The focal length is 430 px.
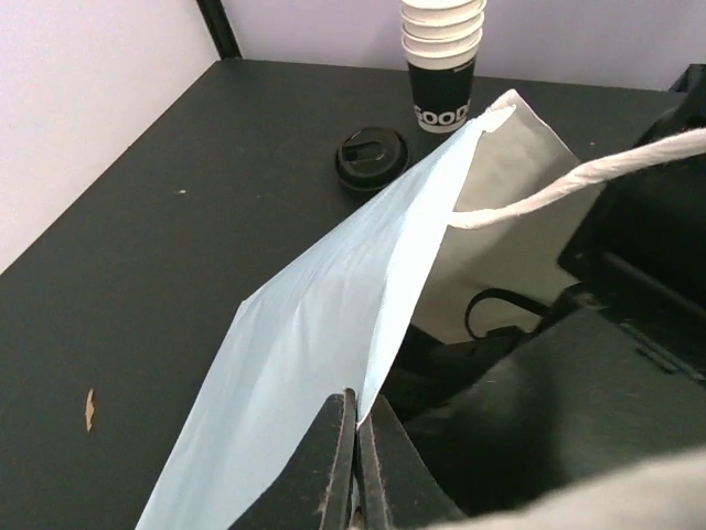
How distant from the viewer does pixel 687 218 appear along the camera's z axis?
0.360ft

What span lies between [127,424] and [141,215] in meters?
0.274

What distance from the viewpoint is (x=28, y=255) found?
0.543 m

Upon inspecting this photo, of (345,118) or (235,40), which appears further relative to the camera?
(235,40)

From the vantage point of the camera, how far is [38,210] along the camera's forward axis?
0.575m

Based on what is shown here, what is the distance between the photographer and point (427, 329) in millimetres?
220

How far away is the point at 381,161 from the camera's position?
472 millimetres

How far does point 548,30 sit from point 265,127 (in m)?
0.410

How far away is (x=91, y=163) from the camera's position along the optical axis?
626 millimetres

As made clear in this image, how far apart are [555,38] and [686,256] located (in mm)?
588

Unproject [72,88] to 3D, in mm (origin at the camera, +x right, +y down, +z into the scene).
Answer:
(-381, -241, 578)

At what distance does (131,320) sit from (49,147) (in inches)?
11.71

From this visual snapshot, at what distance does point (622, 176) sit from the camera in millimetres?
121

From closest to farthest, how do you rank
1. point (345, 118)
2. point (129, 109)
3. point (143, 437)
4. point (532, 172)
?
point (532, 172) < point (143, 437) < point (345, 118) < point (129, 109)

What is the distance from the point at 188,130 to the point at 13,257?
0.948 ft

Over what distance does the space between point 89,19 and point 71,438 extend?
1.757 ft

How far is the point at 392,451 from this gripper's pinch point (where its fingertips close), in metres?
0.031

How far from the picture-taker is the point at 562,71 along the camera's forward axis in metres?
0.610

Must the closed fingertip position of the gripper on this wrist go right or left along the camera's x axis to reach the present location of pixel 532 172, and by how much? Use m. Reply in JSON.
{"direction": "right", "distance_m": 0.064}

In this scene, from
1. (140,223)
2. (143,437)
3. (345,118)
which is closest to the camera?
(143,437)

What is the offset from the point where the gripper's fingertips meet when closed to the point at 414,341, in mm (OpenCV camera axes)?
(29, 4, 118)

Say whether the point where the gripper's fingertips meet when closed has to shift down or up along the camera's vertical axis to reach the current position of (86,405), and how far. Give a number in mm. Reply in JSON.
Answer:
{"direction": "down", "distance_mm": 97}

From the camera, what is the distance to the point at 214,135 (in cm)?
62.9

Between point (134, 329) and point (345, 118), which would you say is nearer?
point (134, 329)

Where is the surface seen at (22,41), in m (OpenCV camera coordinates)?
(-0.398, -0.271, 0.514)

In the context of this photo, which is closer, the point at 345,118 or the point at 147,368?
the point at 147,368

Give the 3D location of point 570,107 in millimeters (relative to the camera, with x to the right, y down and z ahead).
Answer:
(270, -199, 535)
